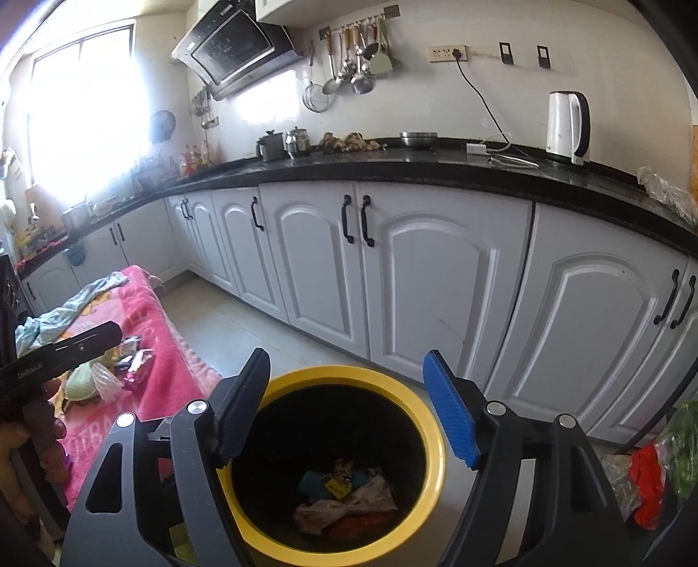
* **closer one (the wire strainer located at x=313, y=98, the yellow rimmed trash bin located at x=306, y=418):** The yellow rimmed trash bin
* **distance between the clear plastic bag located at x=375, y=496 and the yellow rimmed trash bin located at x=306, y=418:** 178 millimeters
